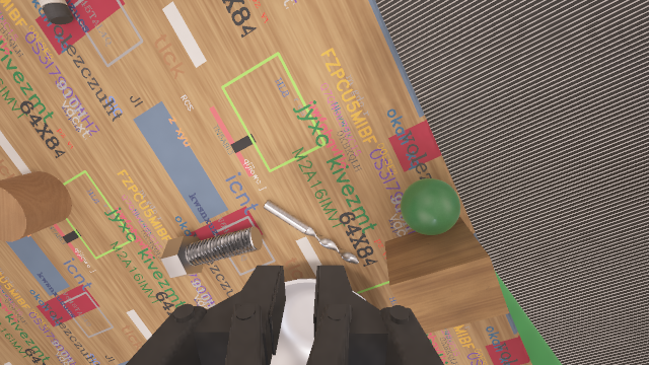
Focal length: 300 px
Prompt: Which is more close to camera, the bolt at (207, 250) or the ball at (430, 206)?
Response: the ball

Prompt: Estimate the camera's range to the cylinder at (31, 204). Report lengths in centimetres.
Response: around 24.3 centimeters

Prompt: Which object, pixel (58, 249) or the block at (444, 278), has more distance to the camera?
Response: pixel (58, 249)

